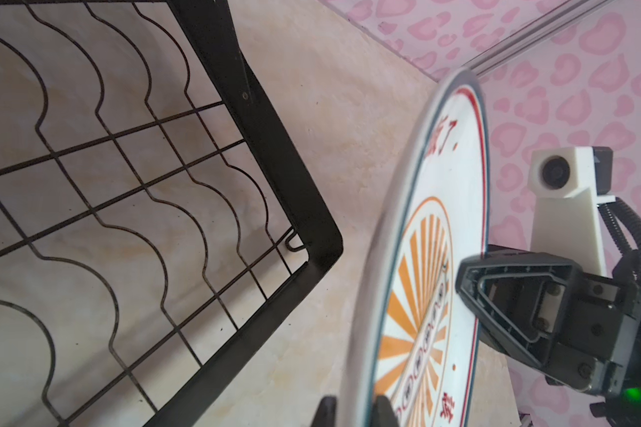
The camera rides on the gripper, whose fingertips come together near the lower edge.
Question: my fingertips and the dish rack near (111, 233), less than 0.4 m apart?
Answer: Yes

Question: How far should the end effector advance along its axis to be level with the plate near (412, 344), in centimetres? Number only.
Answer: 3.5

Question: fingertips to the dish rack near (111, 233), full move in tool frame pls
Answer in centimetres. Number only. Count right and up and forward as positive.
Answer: (-16.3, -2.0, 13.8)

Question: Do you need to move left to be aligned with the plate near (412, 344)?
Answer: No

